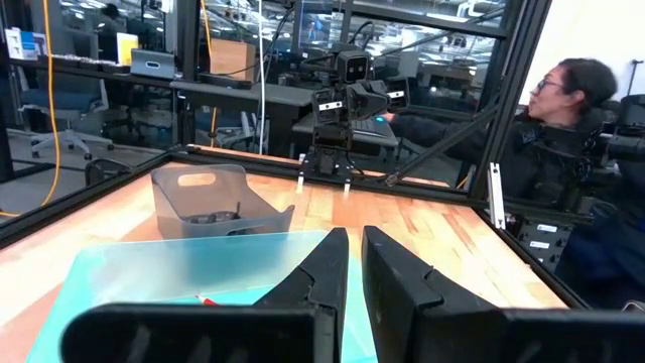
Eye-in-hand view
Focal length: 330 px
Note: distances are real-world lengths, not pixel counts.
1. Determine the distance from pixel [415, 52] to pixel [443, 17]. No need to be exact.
37 cm
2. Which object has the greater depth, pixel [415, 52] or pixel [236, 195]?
pixel [415, 52]
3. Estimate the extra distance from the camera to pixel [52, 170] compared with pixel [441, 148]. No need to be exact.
168 cm
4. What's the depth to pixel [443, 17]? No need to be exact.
292 cm
